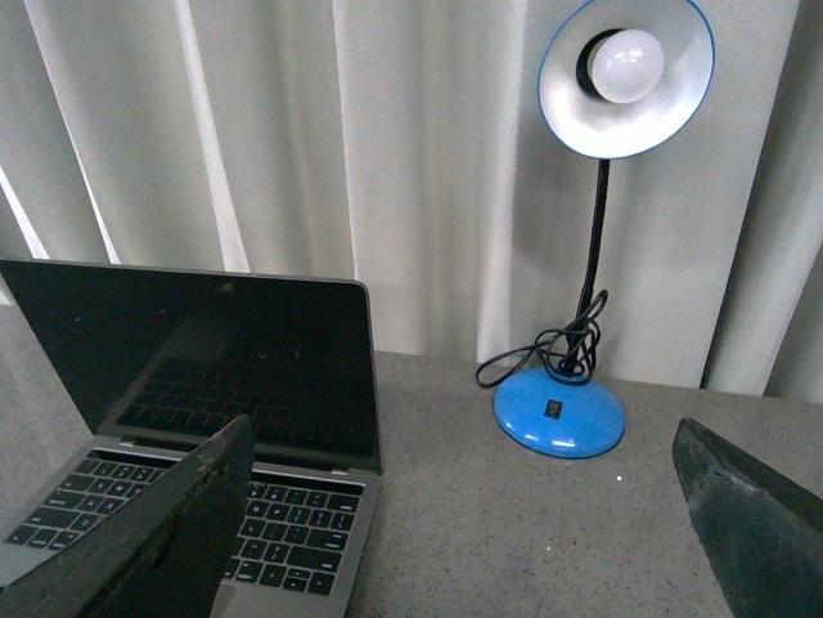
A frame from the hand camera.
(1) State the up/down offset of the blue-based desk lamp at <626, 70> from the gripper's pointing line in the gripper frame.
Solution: The gripper's vertical error to the blue-based desk lamp at <626, 70>, expressed in its own frame, is 40mm up.
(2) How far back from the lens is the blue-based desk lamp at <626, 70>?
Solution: From where the picture was taken, the blue-based desk lamp at <626, 70> is about 360mm away.
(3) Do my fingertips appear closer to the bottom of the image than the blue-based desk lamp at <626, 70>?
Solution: Yes.
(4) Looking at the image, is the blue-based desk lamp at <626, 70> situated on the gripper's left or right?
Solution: In the photo, the blue-based desk lamp at <626, 70> is found to the right of the gripper.
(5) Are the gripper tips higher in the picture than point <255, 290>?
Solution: No.
